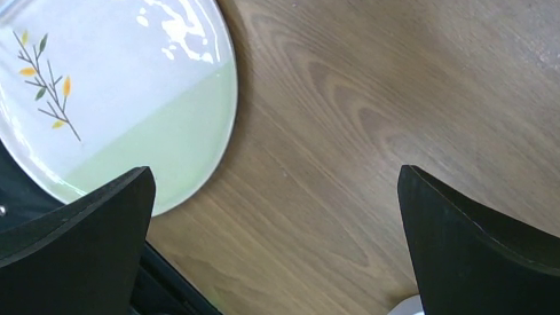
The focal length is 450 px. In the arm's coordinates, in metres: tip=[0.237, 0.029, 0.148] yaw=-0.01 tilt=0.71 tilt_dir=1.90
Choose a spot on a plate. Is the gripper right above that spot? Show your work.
Plate: at (109, 76)
Going straight down, the gripper lands at: (342, 105)
Gap right in the image ≈ -0.163 m
Gap up in the image ≈ 0.015 m
Image right, in the arm's axes = (cos(yaw), sin(yaw)) = (cos(-0.01), sin(-0.01)) = (1.000, -0.010)
Image up, in the arm's axes = (-sin(yaw), cos(yaw)) = (0.010, 1.000)
Move = gap right × image right + gap up × image up = -0.163 × (1.000, -0.010) + 0.015 × (0.010, 1.000) = (-0.163, 0.017) m
Goal = tip + move = (0.237, 0.029) + (-0.163, 0.017) = (0.074, 0.046) m
Length of the move = √((-0.163)² + 0.017²) = 0.164 m
Lined up (within 0.02 m)? 0.164 ≥ 0.02, so no
